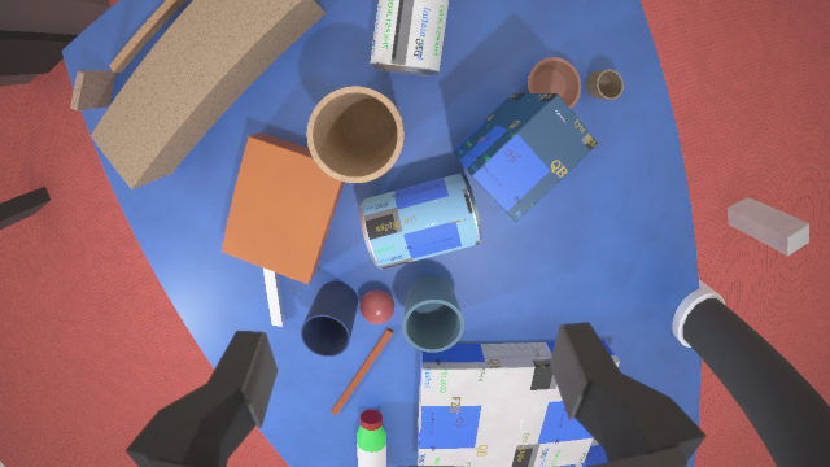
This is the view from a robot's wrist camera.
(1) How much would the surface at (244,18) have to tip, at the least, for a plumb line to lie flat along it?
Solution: 90°
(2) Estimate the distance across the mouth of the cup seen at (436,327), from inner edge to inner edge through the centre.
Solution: 57mm
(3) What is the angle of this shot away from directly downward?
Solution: 19°
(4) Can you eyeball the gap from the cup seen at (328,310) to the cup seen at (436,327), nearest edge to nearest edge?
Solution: 54mm
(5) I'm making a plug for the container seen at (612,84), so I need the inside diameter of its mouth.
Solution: 28mm
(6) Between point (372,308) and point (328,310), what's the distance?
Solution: 56mm
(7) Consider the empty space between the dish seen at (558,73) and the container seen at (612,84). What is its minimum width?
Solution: 13mm
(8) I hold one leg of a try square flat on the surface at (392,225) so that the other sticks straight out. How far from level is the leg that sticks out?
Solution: 67°
